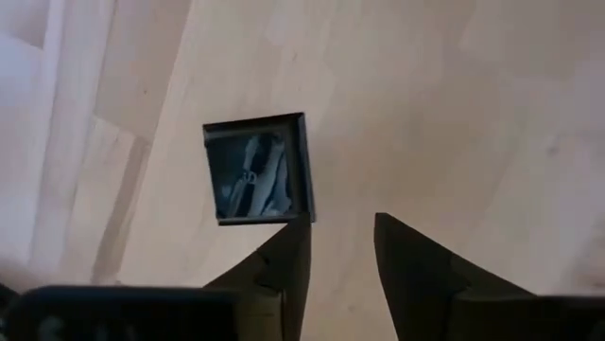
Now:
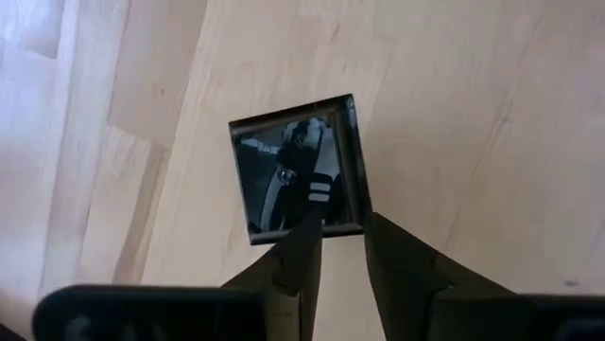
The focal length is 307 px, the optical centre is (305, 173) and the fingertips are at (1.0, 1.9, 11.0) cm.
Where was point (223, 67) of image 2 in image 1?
[200, 76]
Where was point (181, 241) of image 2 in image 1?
[160, 219]
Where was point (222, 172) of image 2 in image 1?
[196, 167]
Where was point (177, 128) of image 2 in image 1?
[158, 124]
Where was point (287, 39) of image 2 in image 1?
[255, 59]
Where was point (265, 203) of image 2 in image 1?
[232, 196]
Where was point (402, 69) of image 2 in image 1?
[343, 95]
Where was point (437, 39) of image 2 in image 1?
[371, 74]
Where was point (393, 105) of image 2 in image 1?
[334, 123]
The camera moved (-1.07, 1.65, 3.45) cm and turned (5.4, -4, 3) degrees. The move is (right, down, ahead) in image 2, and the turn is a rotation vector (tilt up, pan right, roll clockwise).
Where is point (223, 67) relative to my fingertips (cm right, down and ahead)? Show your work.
Same point in image 1: (200, 76)
Lens distortion: small
Corrected for the turn = (200, 76) rotated by (-5.4, 4, -3) degrees = (222, 113)
Parallax in y = 113 − 67 = 46 px
Pixels from centre = 113 − 173 = -60 px
Depth = (focal length × move down − pixels from centre × move ahead) ÷ parallax = (307 × 1.65 − (-60) × 3.45) ÷ 46 = (506.55 − (-207)) ÷ 46 = 713.55 ÷ 46 = 15.5 cm
Right of the camera = (x − centre x) × depth ÷ focal length = (223 − 305) × 15.5 ÷ 307 = -4.1 cm
Down from the camera = (y − centre y) × depth ÷ focal length = (67 − 173) × 15.5 ÷ 307 = -5.4 cm
From the fingertips = (right, down, depth) − fingertips = (-4.1, -5.4, 15.5) − (1.0, 1.9, 11.0) = (-5.1, -7.3, 4.5) cm
Between the fingers? no
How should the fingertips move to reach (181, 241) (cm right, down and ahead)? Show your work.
Same point in image 1: (160, 219)
Lens distortion: small
Corrected for the turn = (160, 219) rotated by (-5.4, 4, -3) degrees = (186, 254)
Parallax in y = 254 − 241 = 13 px
Pixels from centre = 254 − 173 = 81 px
Depth = (focal length × move down − pixels from centre × move ahead) ÷ parallax = (307 × 1.65 − 81 × 3.45) ÷ 13 = (506.55 − 279.45) ÷ 13 = 227.1 ÷ 13 = 17.5 cm
Right of the camera = (x − centre x) × depth ÷ focal length = (181 − 305) × 17.5 ÷ 307 = -7.1 cm
Down from the camera = (y − centre y) × depth ÷ focal length = (241 − 173) × 17.5 ÷ 307 = 3.9 cm
From the fingertips = (right, down, depth) − fingertips = (-7.1, 3.9, 17.5) − (1.0, 1.9, 11.0) = (-8.1, 2.0, 6.5) cm
Between the fingers? no
